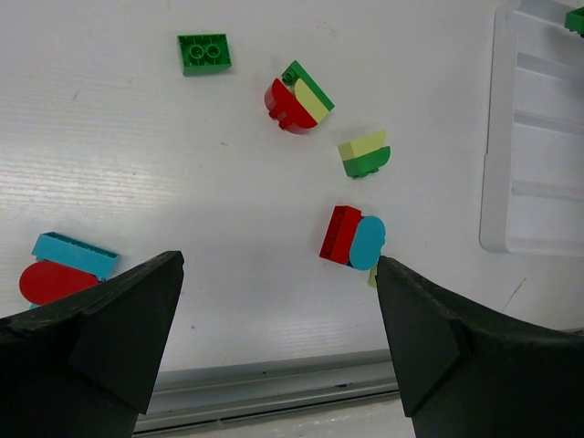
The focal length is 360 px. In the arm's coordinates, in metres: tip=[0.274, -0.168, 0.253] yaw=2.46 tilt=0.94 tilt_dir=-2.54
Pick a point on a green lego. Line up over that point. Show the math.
Green lego: pixel (203, 52)
Spot straight below the gripper: (205, 238)
Gap right in the image: about -0.005 m
Gap up in the image: about 0.186 m
Image right, in the arm's axes = (cos(yaw), sin(yaw)) = (cos(2.46), sin(2.46)) = (-0.777, 0.630)
Image up, in the arm's axes = (-sin(yaw), cos(yaw)) = (-0.630, -0.777)
Move = gap right * image right + gap up * image up = -0.005 * (-0.777, 0.630) + 0.186 * (-0.630, -0.777) = (-0.113, -0.148) m
Goal = tip + move = (0.274, -0.168) + (-0.113, -0.148) = (0.161, -0.316) m
Length of the move = sqrt((-0.113)^2 + (-0.148)^2) = 0.186 m
Already lined up (within 0.02 m)? 0.186 >= 0.02, so no
